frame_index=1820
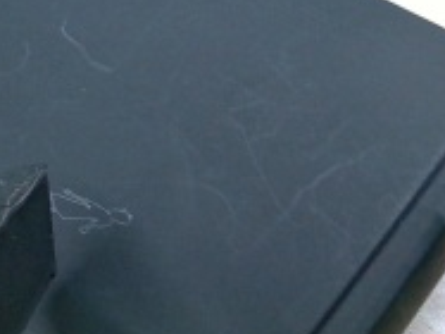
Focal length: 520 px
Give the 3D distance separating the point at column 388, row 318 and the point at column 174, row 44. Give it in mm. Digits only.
76
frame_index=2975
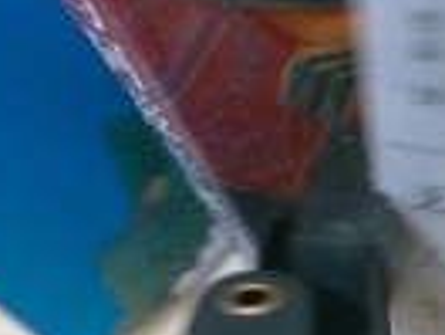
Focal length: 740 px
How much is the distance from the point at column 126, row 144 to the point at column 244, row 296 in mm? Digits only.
118
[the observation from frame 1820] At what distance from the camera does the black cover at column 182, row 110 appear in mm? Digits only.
111
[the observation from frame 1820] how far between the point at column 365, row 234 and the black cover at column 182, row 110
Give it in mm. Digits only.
45
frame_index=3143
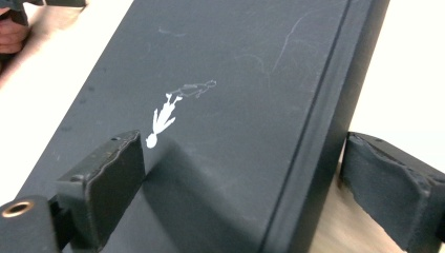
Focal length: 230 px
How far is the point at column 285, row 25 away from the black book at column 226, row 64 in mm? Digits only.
32
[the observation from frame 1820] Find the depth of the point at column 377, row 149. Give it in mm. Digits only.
103
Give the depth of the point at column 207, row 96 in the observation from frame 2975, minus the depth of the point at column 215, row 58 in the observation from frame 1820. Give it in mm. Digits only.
-22
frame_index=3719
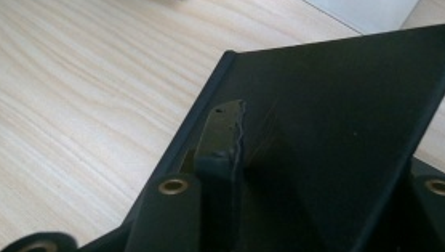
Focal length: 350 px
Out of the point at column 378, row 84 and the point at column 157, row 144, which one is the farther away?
point at column 157, row 144
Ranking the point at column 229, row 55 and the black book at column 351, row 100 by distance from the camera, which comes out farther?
point at column 229, row 55
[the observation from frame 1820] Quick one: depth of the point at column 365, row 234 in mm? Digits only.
96
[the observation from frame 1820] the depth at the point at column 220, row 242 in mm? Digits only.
96
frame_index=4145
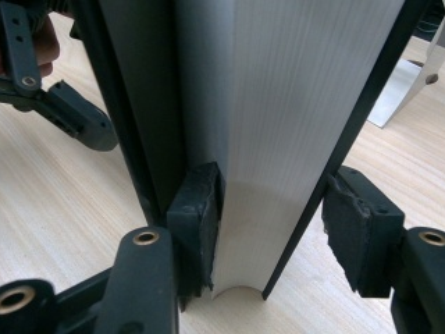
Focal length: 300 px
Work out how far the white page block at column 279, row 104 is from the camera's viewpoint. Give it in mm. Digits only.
65
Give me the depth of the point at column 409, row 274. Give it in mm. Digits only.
60
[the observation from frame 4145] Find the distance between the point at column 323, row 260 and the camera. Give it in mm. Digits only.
211
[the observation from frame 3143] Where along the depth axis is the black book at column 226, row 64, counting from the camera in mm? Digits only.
114
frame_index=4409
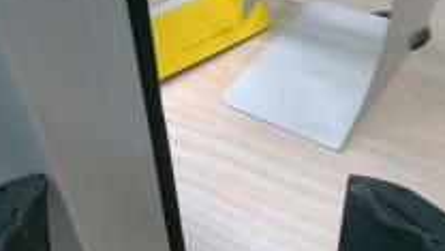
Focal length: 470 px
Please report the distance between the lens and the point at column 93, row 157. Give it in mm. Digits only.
120
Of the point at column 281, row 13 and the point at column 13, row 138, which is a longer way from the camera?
point at column 281, row 13
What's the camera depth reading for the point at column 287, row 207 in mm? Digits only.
251
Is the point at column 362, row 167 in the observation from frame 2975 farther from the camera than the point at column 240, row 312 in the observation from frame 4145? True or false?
false
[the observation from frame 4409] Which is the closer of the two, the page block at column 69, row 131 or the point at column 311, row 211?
page block at column 69, row 131
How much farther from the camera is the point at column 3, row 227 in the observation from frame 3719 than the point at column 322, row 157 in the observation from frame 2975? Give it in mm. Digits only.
152
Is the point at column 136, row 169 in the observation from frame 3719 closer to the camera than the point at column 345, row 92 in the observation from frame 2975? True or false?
false
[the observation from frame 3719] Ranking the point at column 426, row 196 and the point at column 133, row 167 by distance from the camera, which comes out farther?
point at column 133, row 167
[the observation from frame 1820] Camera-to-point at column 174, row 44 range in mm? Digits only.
123
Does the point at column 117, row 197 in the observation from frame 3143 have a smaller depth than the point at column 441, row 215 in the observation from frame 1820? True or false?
true
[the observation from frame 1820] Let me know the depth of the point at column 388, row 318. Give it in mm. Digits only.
91
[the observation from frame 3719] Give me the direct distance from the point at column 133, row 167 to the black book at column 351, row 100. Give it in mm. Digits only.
177
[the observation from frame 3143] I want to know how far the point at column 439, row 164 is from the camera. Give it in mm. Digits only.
92
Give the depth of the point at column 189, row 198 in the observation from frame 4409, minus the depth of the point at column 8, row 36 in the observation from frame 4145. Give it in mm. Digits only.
108
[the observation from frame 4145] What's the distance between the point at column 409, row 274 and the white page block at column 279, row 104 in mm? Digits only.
45
